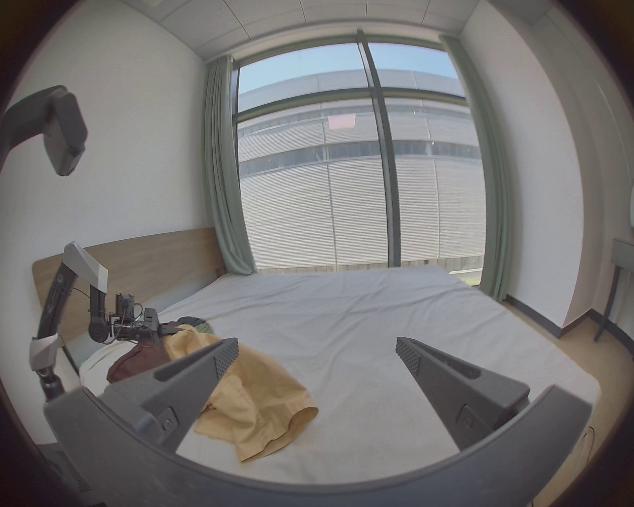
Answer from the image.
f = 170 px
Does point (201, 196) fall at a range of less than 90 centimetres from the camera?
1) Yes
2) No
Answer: 2) No
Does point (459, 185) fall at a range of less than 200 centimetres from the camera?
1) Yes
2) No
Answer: 1) Yes
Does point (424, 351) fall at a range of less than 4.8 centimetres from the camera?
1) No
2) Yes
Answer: 1) No
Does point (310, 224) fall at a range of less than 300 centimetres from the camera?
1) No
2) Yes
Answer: 2) Yes
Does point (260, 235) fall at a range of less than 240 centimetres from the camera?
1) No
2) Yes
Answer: 2) Yes
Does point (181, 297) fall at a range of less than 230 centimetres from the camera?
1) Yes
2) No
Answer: 1) Yes
